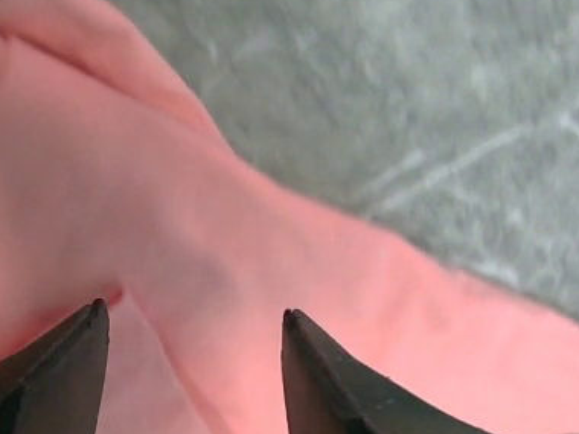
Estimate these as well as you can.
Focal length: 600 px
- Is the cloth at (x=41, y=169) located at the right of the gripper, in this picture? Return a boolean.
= False
